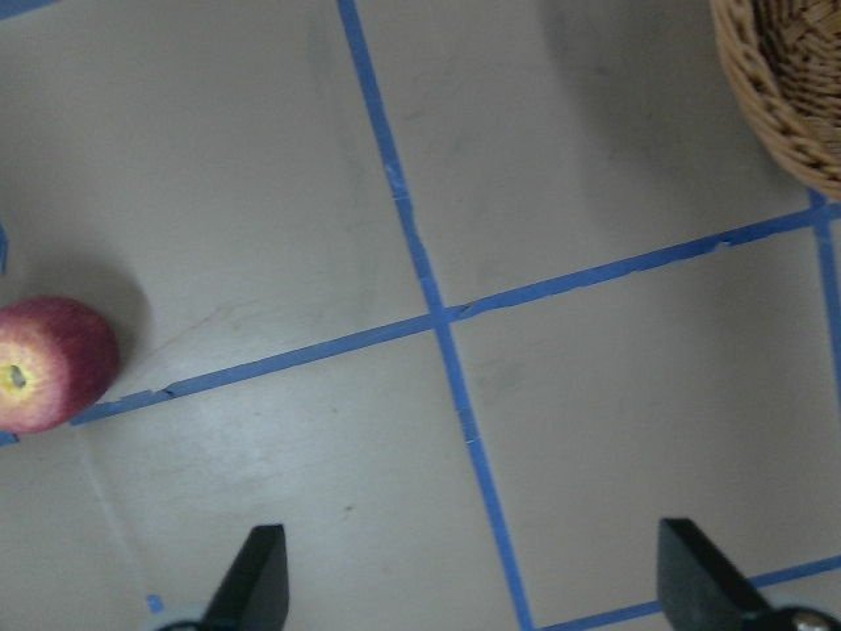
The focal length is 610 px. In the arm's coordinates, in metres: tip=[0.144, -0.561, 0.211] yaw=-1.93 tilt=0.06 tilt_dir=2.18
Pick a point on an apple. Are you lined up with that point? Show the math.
Apple: pixel (59, 354)
Going straight down, the gripper lands at: (455, 350)
Offset right in the picture ~ -0.215 m
Offset up in the picture ~ 0.013 m
Picture right, in the arm's axes = (cos(yaw), sin(yaw)) = (cos(-1.93), sin(-1.93)) = (-0.352, -0.936)
Picture up, in the arm's axes = (-sin(yaw), cos(yaw)) = (0.936, -0.352)
Move = offset right * picture right + offset up * picture up = -0.215 * (-0.352, -0.936) + 0.013 * (0.936, -0.352) = (0.088, 0.197) m
Goal = tip + move = (0.144, -0.561) + (0.088, 0.197) = (0.232, -0.364) m
Length of the move = sqrt(0.088**2 + 0.197**2) = 0.216 m
Lined up (within 0.02 m)? 0.216 >= 0.02, so no
